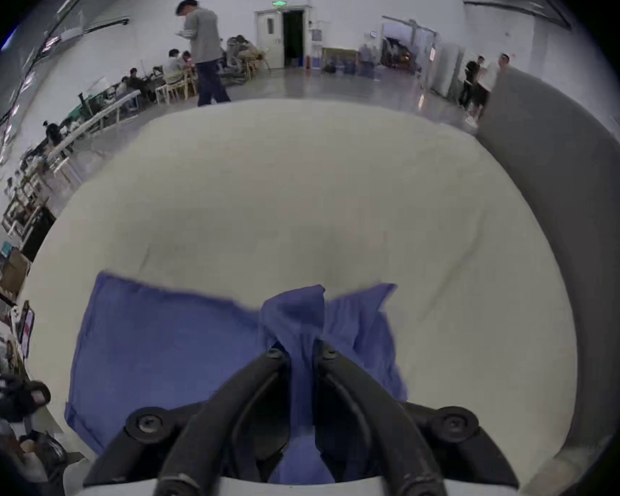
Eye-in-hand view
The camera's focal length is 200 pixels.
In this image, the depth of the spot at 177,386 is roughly 20 cm.
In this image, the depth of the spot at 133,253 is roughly 32 cm.
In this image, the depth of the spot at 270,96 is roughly 248 cm.
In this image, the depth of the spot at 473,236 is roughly 36 cm.
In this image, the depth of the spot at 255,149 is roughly 52 cm.
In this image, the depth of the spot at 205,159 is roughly 50 cm.
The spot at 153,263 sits 31 cm from the camera.
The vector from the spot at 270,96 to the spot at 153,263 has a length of 318 cm.
